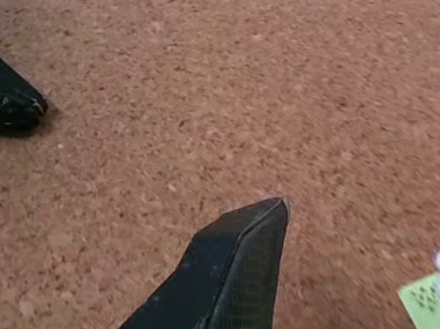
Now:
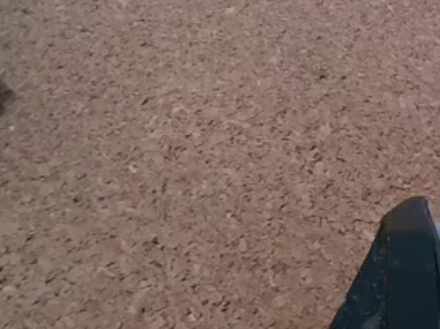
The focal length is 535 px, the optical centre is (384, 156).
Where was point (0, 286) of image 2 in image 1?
[58, 292]
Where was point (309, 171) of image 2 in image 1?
[332, 194]
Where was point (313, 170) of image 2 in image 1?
[336, 193]
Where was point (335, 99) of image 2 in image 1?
[354, 126]
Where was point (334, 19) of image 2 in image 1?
[352, 49]
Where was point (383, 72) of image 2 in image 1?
[399, 101]
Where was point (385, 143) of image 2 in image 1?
[400, 170]
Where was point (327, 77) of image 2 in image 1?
[347, 105]
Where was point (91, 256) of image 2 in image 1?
[138, 267]
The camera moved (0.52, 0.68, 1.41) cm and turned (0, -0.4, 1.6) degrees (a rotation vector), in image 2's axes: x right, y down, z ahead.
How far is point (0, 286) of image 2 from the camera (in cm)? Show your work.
Match in image 1: (58, 292)
Lens distortion: too large to triangulate
Estimated depth ≈ 10.6 cm
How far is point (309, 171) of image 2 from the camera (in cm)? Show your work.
Match in image 1: (332, 194)
Lens distortion: small
Corrected for the turn = (332, 194) rotated by (0, 0.4, -1.6) degrees = (337, 195)
Shift in x = 337 - 309 = 28 px
Pixels from centre = 337 - 384 = -47 px
Depth = (focal length × move right - pixels from centre × move ahead) / shift = (535 × 0.52 - (-47) × 1.41) / 28 = (278.2 - (-66.27)) / 28 = 344.47 / 28 = 12.3 cm
